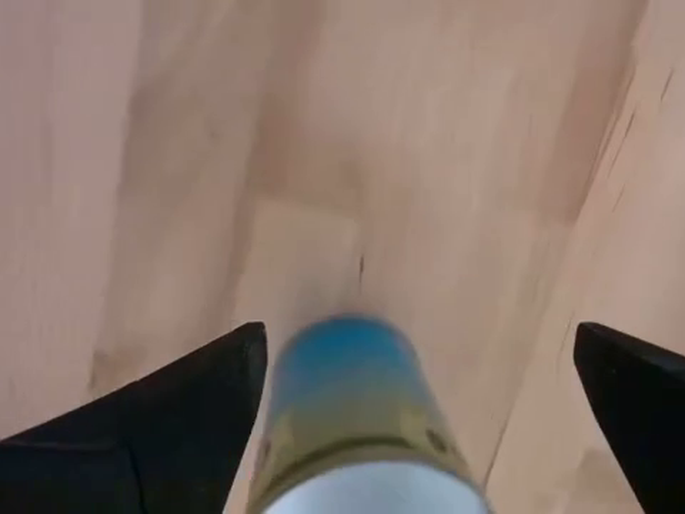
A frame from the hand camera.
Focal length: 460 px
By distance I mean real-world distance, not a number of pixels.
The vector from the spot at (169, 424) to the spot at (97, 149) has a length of 14.6 cm.
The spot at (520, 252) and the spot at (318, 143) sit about 9.8 cm from each other.
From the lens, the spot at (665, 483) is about 7.3 cm away.
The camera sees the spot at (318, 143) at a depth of 18.4 cm.
